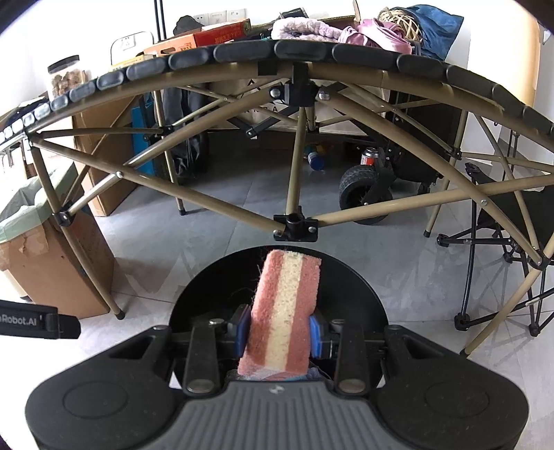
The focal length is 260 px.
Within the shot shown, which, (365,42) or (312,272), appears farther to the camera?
(365,42)

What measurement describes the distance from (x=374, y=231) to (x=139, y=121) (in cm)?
93.1

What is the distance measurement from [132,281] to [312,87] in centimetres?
66.4

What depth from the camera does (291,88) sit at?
17.5 centimetres

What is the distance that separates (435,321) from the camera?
52.8 cm

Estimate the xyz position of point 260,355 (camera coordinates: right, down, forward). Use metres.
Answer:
(-0.008, 0.047, 0.108)

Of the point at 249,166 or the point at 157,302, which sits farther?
the point at 249,166

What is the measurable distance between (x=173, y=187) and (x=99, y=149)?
0.336 m

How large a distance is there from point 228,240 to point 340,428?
724 mm

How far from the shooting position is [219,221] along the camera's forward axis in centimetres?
81.3

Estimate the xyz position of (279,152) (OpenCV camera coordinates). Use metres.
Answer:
(0.004, -0.484, 1.212)

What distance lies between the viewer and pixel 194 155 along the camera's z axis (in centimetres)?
75.5

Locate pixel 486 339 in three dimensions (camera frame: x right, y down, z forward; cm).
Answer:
(53.5, 22.9, 47.1)

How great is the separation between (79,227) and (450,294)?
3.190 ft

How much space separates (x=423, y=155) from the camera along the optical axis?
191 mm

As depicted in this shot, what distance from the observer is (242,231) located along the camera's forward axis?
0.777 m

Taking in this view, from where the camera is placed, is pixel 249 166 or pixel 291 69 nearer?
pixel 291 69

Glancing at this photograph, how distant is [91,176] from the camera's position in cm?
72.8

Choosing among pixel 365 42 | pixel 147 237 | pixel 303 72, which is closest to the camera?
pixel 303 72

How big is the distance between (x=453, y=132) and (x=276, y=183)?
0.720 m

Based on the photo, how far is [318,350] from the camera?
0.305 feet

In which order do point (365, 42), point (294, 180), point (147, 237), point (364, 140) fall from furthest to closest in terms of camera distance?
point (147, 237) > point (364, 140) > point (294, 180) > point (365, 42)

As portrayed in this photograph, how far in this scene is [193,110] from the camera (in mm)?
651
